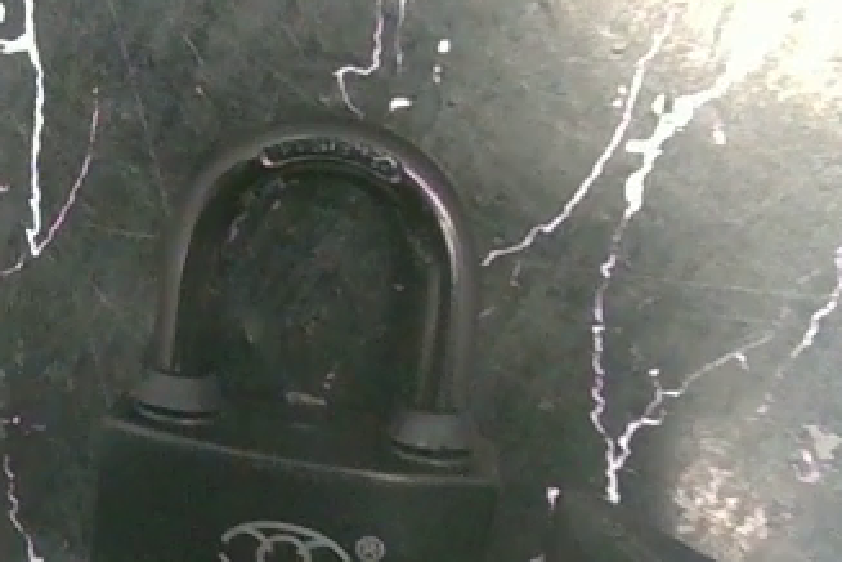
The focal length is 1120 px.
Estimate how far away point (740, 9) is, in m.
0.138
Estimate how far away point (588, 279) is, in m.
0.152
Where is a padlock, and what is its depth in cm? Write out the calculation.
Location: (292, 519)
Opposite edges: (100, 431), (499, 482)
Span in pixels = √((499 − 100)² + (482 − 431)²) = 402 px
Physical span ≈ 5.2 cm
Distance = focal length × physical span / span in pixels = 1120 × 5.2 / 402 = 14.5 cm
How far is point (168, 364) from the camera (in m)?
0.150
